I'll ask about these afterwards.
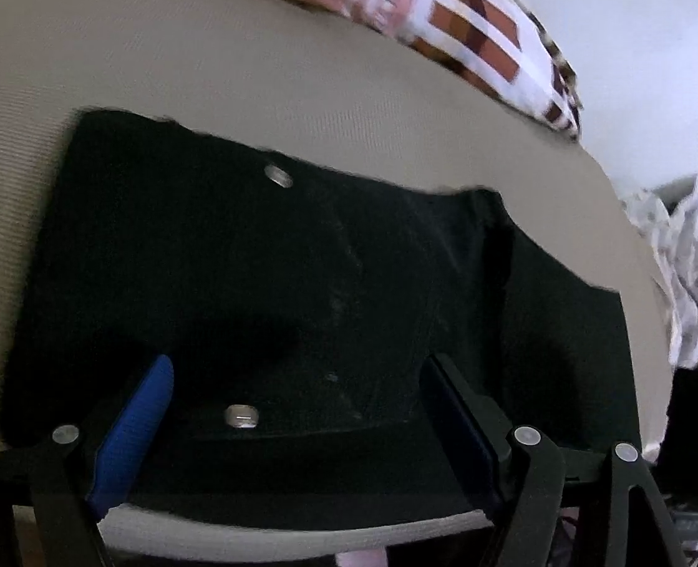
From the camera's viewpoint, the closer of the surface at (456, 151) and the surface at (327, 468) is the surface at (327, 468).
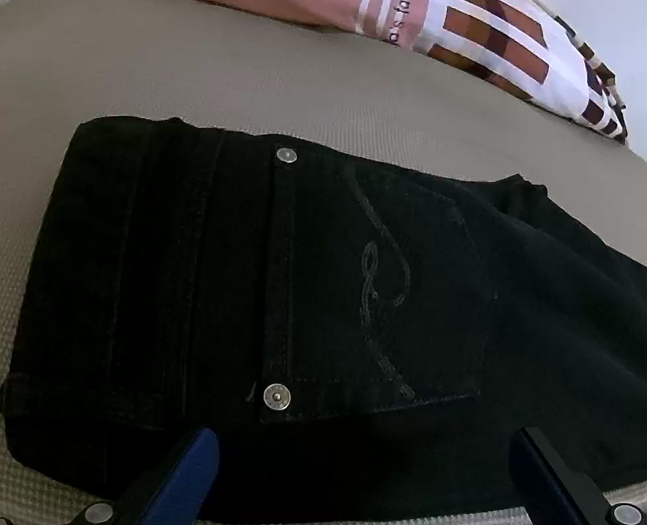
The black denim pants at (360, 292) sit 152 mm from the camera.
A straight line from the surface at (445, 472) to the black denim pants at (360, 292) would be 75 mm long.
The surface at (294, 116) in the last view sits 259 mm from the camera.
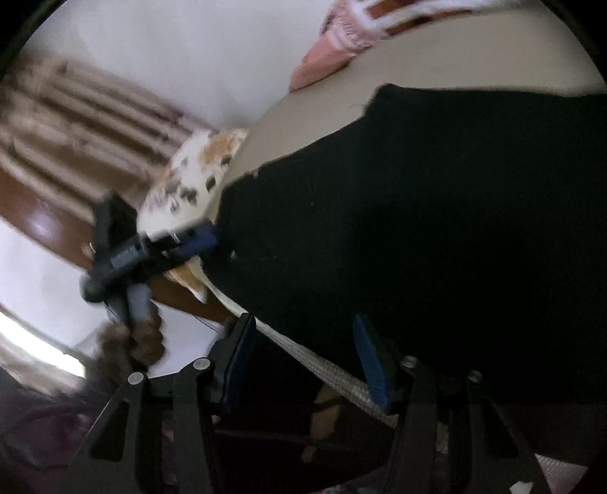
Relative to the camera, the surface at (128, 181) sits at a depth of 828 mm.
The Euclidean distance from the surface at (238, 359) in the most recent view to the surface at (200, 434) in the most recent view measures 41 mm.
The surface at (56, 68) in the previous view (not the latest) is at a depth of 241 mm.
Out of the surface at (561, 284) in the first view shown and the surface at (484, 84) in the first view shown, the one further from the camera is the surface at (484, 84) in the first view shown.
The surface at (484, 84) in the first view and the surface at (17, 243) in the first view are 482 mm apart.
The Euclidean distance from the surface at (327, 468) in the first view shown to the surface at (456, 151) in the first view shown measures 282 mm.
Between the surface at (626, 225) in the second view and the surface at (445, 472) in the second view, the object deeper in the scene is the surface at (626, 225) in the second view.
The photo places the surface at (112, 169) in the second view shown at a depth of 138 mm.
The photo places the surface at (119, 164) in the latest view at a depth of 794 mm.
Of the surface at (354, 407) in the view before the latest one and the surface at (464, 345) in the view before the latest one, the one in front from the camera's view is the surface at (354, 407) in the view before the latest one.
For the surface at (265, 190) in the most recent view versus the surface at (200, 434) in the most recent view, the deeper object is the surface at (265, 190) in the most recent view.
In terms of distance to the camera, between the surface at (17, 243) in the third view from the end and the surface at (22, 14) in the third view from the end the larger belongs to the surface at (22, 14) in the third view from the end.
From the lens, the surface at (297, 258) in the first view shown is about 155 mm away.
